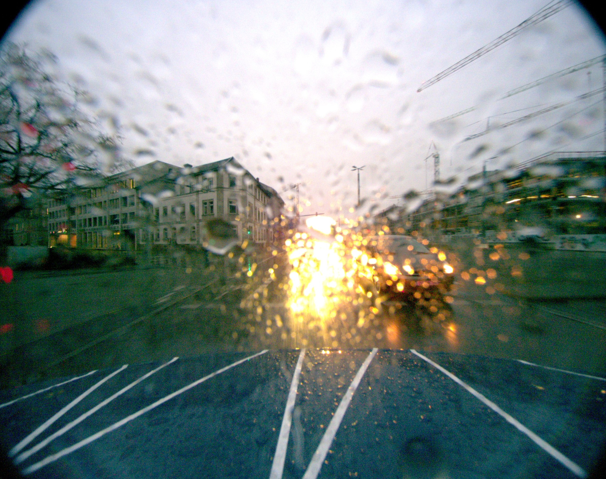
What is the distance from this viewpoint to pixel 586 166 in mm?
41956

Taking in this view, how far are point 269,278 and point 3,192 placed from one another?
31921mm

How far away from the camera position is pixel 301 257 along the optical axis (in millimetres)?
12180

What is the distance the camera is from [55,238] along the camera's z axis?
220ft

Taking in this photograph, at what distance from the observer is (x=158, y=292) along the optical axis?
23.9 feet

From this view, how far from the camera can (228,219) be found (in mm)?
31552

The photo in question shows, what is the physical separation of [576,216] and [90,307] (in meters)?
66.2

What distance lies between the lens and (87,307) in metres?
5.67

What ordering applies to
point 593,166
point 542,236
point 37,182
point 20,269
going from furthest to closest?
point 593,166, point 542,236, point 37,182, point 20,269

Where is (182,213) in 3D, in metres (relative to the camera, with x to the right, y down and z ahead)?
(-20.46, -4.80, 35.76)

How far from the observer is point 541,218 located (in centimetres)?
4204

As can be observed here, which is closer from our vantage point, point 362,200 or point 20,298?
point 20,298

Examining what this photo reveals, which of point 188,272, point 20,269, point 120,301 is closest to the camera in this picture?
point 120,301

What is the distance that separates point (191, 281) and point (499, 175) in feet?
247

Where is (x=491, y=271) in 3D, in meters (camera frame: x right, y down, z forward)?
(22.73, 3.53, 25.77)

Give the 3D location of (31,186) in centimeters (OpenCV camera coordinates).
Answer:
(-2667, -541, 2078)

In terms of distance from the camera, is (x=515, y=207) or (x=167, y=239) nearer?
(x=167, y=239)

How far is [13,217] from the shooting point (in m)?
19.1

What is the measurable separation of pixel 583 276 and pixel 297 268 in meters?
10.9

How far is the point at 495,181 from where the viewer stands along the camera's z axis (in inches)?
2053

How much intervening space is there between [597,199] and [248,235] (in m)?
63.2

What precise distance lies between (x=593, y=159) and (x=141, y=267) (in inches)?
2753

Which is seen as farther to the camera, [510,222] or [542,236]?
[510,222]
